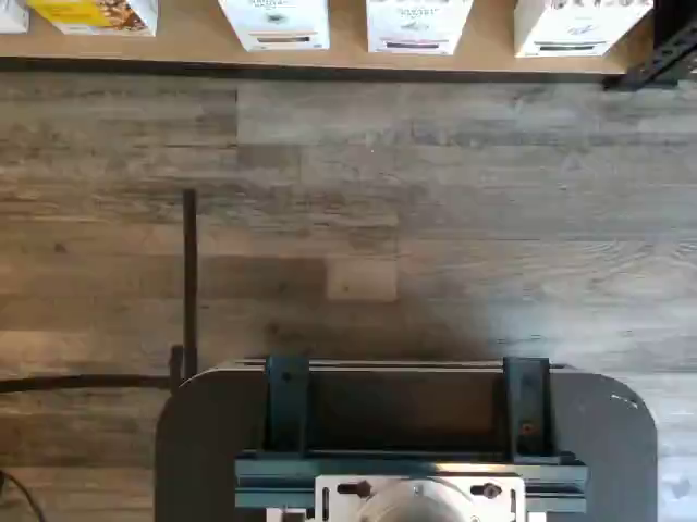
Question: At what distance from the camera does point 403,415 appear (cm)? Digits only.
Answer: 66.0

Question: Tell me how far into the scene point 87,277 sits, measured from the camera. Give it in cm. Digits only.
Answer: 100.4

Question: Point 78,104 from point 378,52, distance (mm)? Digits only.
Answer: 465

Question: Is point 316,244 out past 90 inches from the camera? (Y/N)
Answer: N

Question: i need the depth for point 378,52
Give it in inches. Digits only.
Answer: 36.4

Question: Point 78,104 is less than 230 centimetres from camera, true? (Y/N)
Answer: Y

